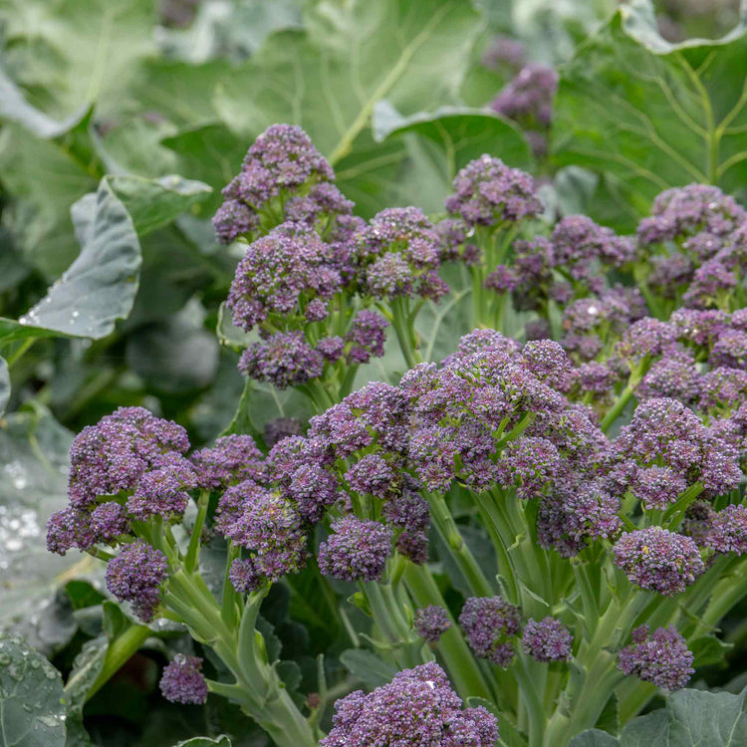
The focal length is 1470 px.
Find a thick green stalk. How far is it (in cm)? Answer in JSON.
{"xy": [449, 637], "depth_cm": 61.6}
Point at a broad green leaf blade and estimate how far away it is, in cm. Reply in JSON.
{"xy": [446, 147], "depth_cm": 85.2}
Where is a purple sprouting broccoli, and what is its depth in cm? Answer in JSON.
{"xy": [275, 179], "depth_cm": 61.7}
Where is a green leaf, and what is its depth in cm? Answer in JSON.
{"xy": [93, 273], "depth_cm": 69.2}
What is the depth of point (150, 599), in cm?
55.1
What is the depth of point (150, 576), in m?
0.546
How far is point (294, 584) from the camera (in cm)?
71.3
